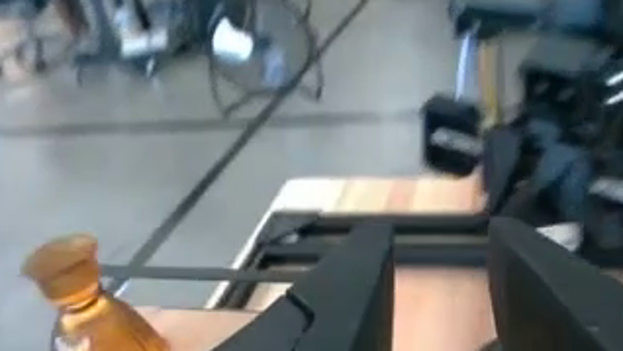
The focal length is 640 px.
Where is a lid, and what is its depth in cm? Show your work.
Location: (63, 269)
Edges: (22, 273), (98, 267)
Size in pixels = √((98 − 22)² + (273 − 267)²) = 76 px
Physical size ≈ 3.9 cm
Depth = focal length × physical size ÷ size in pixels = 640 × 3.9 ÷ 76 = 32.8 cm
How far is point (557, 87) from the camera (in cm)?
41.1
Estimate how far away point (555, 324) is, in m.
0.08
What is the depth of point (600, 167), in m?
0.41
